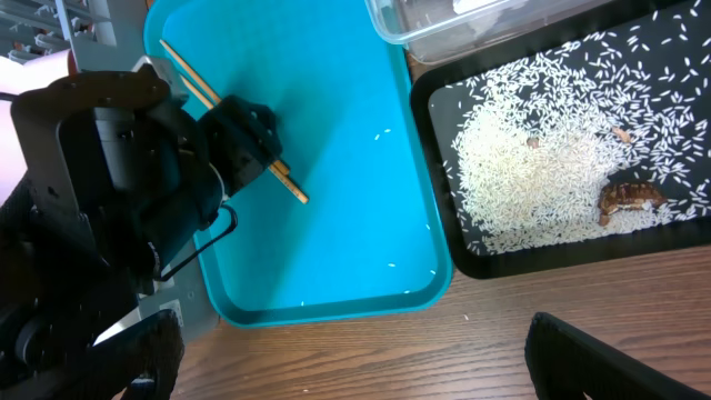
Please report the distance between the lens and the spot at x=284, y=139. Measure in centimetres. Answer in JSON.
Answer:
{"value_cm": 40.2}
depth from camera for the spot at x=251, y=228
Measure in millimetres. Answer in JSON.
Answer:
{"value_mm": 431}
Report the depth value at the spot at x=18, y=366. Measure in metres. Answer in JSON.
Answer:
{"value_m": 0.167}
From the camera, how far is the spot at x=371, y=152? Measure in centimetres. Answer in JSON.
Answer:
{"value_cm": 36.9}
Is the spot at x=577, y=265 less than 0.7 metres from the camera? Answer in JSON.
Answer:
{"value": true}
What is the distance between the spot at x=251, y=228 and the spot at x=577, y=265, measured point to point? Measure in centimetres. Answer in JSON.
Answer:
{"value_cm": 33.6}
